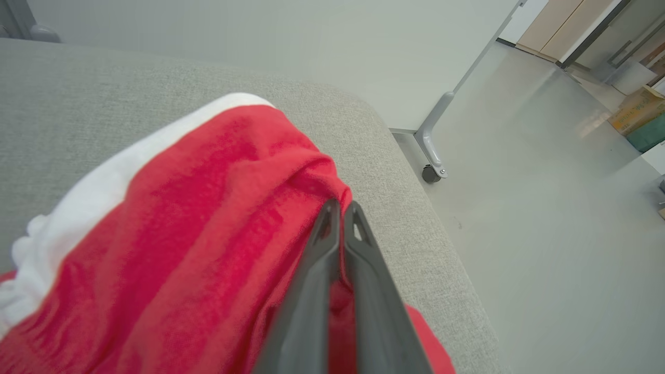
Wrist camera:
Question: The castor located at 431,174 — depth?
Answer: 85.3 centimeters

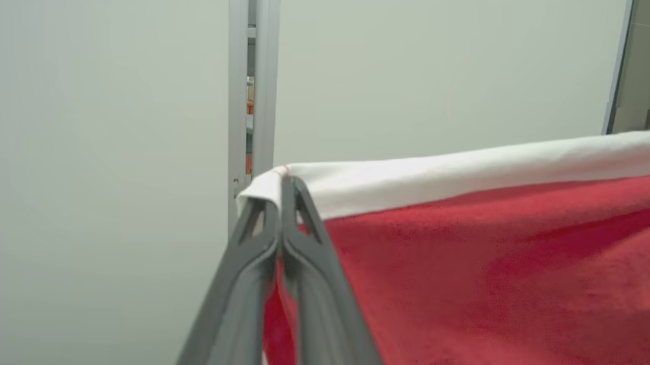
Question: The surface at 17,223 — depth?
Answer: 47.7 centimeters

